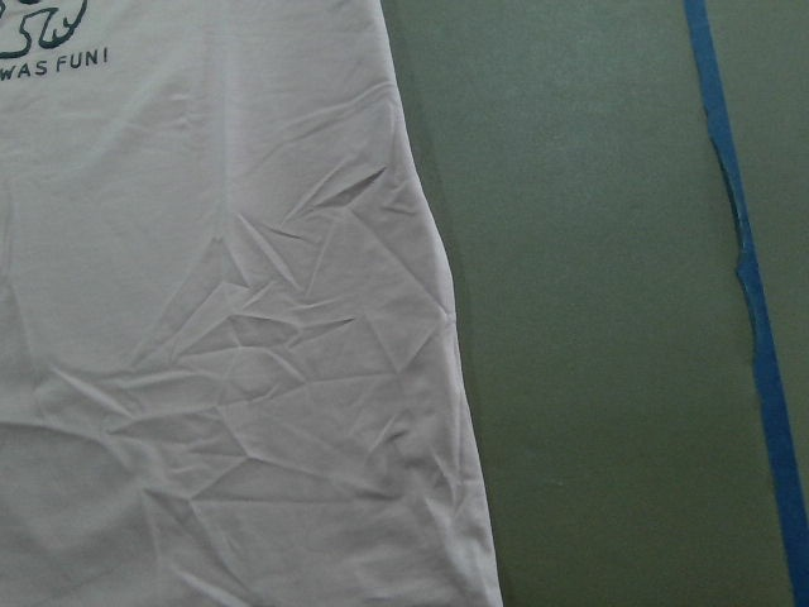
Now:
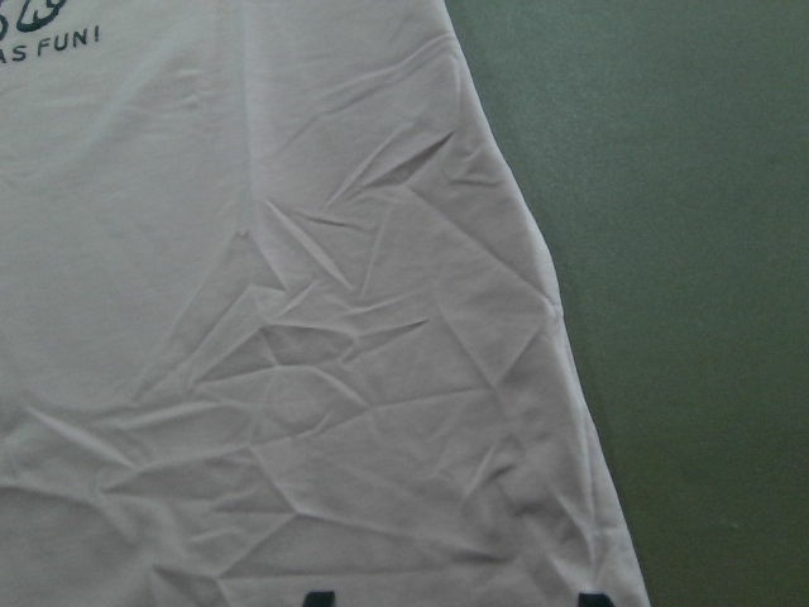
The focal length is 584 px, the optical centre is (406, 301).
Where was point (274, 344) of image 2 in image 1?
[238, 329]
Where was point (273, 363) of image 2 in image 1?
[237, 344]
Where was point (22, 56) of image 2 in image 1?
[43, 70]
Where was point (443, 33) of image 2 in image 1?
[385, 80]
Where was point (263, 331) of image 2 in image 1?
[230, 319]
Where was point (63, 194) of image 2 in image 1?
[78, 196]
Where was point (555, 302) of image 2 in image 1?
[448, 311]
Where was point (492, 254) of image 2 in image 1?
[408, 269]
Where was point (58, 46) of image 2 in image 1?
[73, 64]
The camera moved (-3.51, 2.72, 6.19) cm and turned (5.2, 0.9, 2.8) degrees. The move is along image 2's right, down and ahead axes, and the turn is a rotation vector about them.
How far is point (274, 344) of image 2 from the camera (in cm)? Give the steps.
Same point in image 1: (238, 329)
Lens distortion: small
Without the rotation = (238, 329) rotated by (-5.2, -0.9, -2.8) degrees = (229, 391)
Disparity in y = 391 - 344 = 47 px
Pixels from centre = 391 - 301 = 90 px
Depth = (focal length * move down - pixels from centre * move ahead) / disparity = (584 * 2.72 - 90 * 6.19) / 47 = (1588.48 - 557.1) / 47 = 1031.38 / 47 = 21.9 cm
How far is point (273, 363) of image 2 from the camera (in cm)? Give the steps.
Same point in image 1: (237, 344)
Lens distortion: small
Without the rotation = (237, 344) rotated by (-5.2, -0.9, -2.8) degrees = (229, 407)
Disparity in x = 229 - 273 = -44 px
Pixels from centre = 229 - 406 = -177 px
Depth = (focal length * move right - pixels from centre * move ahead) / disparity = (584 * (-3.51) - (-177) * 6.19) / (-44) = (-2049.84 - (-1095.63)) / (-44) = -954.21 / (-44) = 21.7 cm
